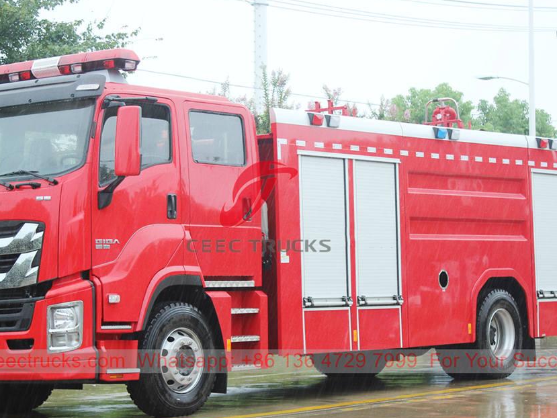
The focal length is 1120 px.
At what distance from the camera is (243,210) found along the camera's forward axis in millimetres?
11675

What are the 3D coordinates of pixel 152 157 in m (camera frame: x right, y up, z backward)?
(-1.22, 0.50, -10.74)

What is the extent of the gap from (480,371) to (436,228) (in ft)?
6.89

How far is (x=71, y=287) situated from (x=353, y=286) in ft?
12.8

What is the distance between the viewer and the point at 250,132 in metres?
11.9

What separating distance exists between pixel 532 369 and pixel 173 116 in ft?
26.0

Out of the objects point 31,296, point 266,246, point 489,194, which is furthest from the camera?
point 489,194

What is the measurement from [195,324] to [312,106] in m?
3.59

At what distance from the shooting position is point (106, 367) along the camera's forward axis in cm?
1019

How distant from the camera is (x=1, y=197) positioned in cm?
1028

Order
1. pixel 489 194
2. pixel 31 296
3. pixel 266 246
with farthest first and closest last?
pixel 489 194, pixel 266 246, pixel 31 296

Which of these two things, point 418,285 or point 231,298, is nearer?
point 231,298

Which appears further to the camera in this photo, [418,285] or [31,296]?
[418,285]

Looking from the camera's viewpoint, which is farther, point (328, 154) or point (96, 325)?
point (328, 154)

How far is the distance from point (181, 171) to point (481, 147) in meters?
5.24

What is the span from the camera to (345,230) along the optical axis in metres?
12.9

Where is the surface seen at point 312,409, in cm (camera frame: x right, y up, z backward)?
(35, -212, -1177)

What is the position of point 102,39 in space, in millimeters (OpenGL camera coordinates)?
(-3552, 3423, -22473)

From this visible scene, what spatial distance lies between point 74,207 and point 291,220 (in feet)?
9.26

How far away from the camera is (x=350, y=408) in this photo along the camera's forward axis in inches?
466

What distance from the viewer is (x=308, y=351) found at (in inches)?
481

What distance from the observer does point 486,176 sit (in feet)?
48.3

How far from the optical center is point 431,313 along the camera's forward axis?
13764 millimetres
